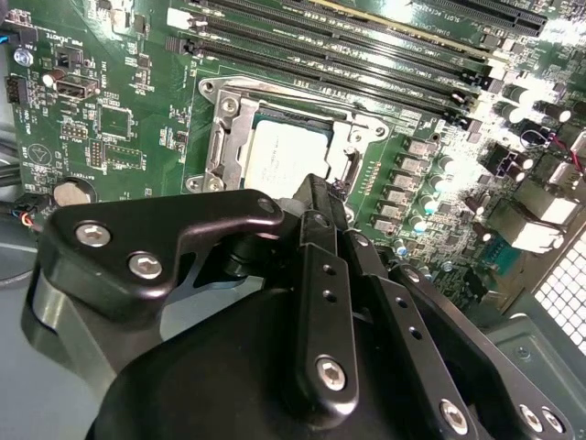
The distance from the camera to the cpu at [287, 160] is 7.7 in.
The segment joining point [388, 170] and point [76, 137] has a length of 6.9 in.
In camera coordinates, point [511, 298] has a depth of 9.1 in.
